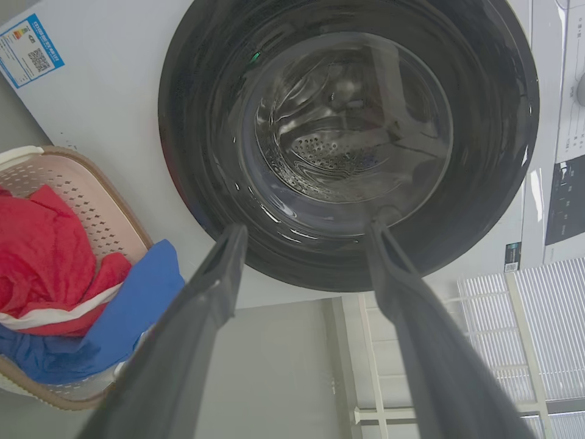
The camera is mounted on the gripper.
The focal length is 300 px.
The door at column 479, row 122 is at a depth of 0.349 metres.
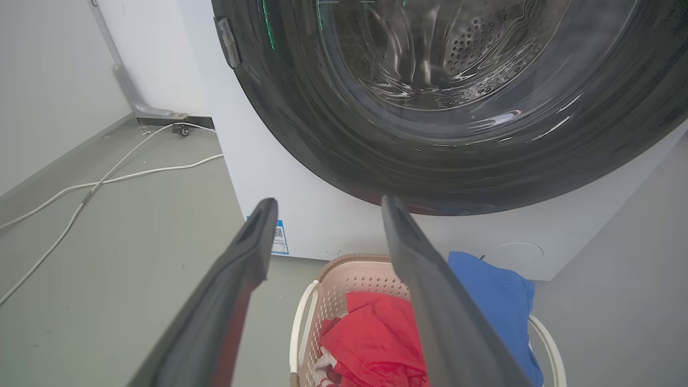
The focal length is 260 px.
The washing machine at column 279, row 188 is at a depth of 0.430 metres.
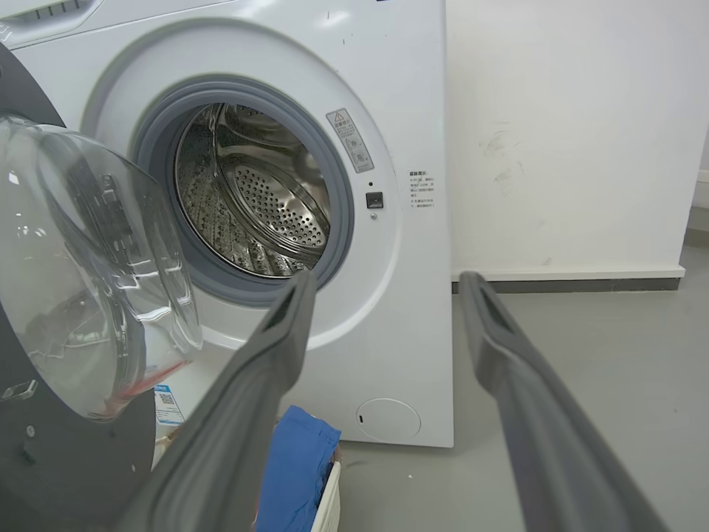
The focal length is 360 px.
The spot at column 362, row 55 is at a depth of 0.400 metres.
